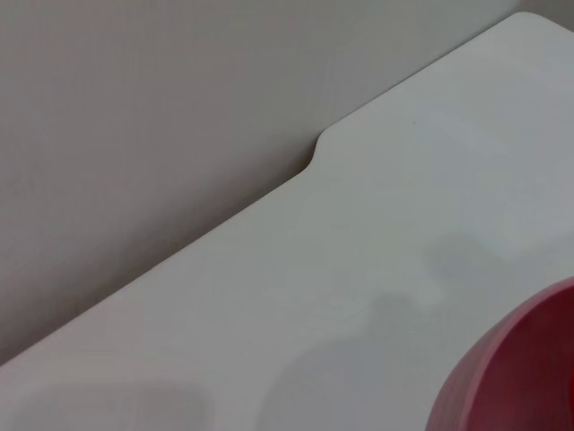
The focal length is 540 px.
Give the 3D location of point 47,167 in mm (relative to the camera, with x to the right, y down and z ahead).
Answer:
(-123, -27, 291)

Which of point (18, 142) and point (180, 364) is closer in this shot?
point (18, 142)

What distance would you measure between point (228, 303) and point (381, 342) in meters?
0.10

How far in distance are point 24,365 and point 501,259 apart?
1.093 feet

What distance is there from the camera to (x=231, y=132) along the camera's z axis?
0.39m

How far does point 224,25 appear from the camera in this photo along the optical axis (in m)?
0.32

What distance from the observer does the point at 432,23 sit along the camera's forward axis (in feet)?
1.71

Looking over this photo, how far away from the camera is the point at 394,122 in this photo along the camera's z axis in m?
0.51

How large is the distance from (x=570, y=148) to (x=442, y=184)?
14.5cm

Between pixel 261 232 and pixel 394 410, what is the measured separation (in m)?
0.16

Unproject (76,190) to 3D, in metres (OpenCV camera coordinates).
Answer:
(-0.117, -0.016, 0.316)

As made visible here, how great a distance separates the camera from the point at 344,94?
1.578ft

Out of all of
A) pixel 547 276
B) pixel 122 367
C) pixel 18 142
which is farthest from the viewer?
pixel 547 276

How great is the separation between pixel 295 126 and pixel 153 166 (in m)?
0.14

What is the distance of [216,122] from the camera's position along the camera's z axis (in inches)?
14.62

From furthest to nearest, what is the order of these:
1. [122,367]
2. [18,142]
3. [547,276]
[547,276]
[122,367]
[18,142]

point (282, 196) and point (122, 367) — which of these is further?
point (282, 196)

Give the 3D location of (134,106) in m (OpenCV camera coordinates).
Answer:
(-0.082, -0.063, 0.308)

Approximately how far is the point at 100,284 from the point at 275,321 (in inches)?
5.09

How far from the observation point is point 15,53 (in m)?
0.24

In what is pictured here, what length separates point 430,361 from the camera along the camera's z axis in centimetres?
35.1

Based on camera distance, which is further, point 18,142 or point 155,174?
point 155,174

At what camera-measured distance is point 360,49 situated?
1.487 ft
